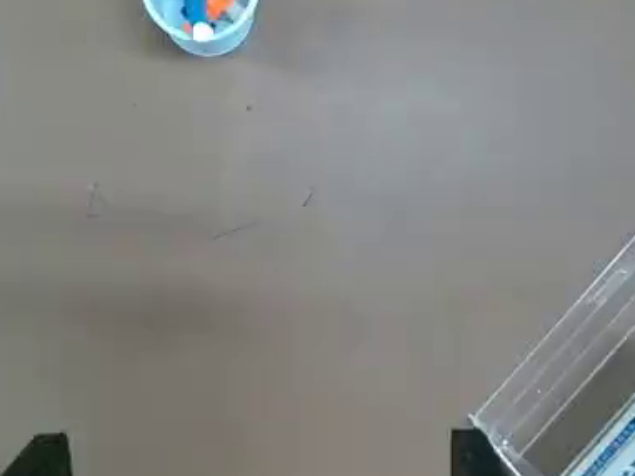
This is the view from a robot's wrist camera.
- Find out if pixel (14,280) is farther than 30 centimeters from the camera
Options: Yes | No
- Yes
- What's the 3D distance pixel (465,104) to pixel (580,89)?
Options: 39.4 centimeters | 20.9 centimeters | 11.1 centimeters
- 11.1 centimeters
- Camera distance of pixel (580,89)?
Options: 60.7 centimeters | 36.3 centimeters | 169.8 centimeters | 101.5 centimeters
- 60.7 centimeters
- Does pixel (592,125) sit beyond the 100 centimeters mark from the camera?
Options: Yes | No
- No
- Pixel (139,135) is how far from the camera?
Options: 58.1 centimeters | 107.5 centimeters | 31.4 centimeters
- 58.1 centimeters
